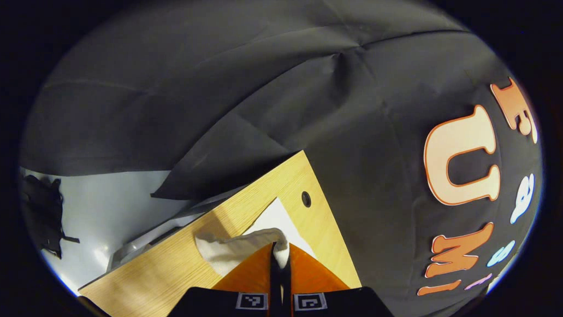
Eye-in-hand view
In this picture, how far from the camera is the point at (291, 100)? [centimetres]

I'd estimate 48.2 cm.

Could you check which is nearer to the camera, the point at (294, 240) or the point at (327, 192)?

The point at (294, 240).

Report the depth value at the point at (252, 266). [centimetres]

Its depth is about 9.1 cm.

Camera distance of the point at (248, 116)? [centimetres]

It's 51.1 cm away.

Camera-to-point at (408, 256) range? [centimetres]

I'd estimate 49.4 cm.

